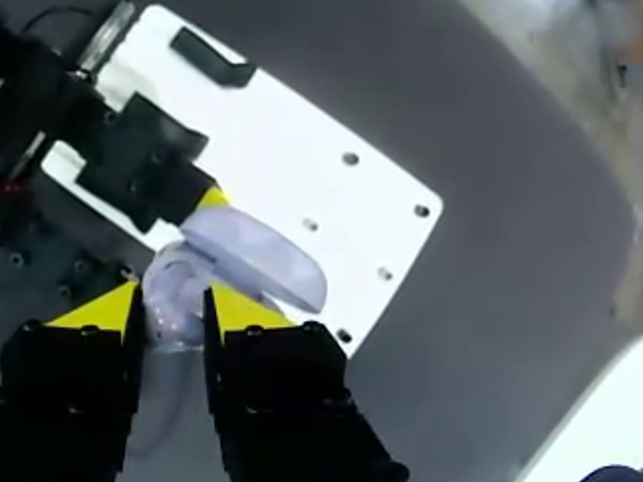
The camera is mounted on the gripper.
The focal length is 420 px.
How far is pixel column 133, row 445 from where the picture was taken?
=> 321 millimetres
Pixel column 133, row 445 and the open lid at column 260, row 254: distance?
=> 308 millimetres
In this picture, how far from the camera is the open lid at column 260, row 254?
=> 116 millimetres
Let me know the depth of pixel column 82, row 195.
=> 273 millimetres
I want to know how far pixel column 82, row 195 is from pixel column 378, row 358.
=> 282 millimetres
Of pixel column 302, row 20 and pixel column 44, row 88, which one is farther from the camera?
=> Pixel column 302, row 20
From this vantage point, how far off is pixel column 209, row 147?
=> 292 millimetres
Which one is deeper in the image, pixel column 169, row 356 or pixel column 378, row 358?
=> Pixel column 378, row 358
